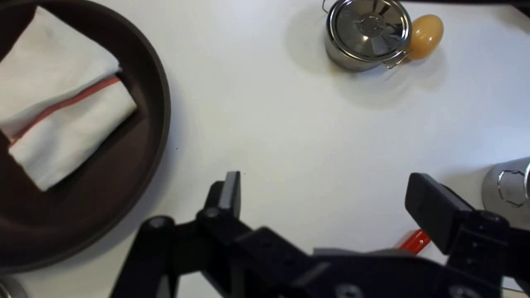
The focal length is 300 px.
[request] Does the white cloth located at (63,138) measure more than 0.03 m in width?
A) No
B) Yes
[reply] B
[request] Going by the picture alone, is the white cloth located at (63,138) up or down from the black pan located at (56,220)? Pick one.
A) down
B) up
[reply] B
